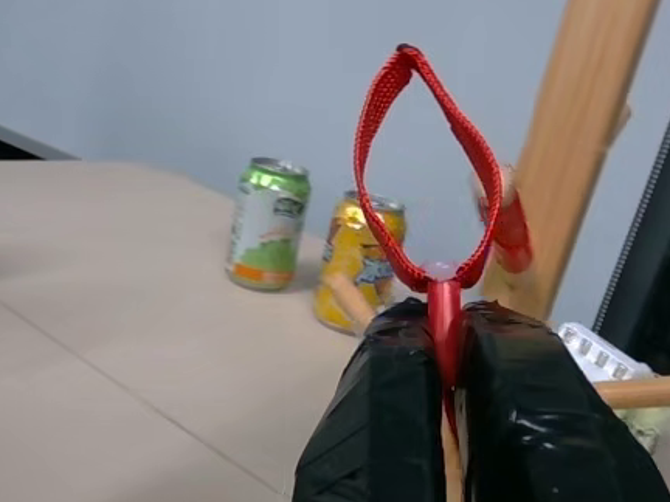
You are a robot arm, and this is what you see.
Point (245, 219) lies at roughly 53.1 centimetres from the camera.
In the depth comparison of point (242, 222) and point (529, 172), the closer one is point (529, 172).
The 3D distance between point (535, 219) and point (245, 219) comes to 39.6 centimetres.
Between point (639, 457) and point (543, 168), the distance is 10.6 centimetres.
